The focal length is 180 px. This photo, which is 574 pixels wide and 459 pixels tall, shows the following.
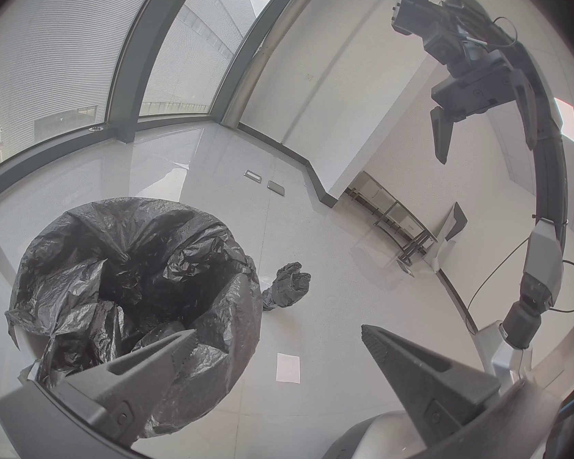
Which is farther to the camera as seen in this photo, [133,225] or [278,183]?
[278,183]

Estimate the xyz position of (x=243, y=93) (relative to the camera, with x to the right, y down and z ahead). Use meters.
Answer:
(-0.461, -1.551, 1.698)

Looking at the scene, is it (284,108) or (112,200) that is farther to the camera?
(284,108)

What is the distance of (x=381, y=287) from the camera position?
0.955 meters

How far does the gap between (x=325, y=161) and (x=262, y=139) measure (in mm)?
967

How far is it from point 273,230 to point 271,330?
0.435 meters

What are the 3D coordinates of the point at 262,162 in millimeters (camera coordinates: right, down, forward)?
(-200, -574, 1463)

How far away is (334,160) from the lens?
1621 millimetres

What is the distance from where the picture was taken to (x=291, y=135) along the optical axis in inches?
89.05

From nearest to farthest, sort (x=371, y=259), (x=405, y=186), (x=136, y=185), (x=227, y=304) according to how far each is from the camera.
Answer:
1. (x=227, y=304)
2. (x=136, y=185)
3. (x=371, y=259)
4. (x=405, y=186)

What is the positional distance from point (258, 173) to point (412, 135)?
95.33 inches

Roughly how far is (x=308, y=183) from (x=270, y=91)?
4.488 ft

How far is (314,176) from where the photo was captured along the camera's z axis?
1.900m

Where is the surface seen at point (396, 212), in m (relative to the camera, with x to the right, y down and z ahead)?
(1.731, -0.292, 2.578)

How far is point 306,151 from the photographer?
2370mm

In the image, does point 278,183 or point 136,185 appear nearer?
point 136,185

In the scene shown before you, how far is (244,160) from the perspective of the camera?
124.8cm

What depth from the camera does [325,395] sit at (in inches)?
12.93

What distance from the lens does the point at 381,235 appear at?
1.924 meters

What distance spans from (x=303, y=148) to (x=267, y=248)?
6.908 ft

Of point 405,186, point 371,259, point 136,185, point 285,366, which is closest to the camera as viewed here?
point 285,366

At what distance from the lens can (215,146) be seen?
3.899ft

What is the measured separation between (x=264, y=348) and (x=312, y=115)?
2516mm
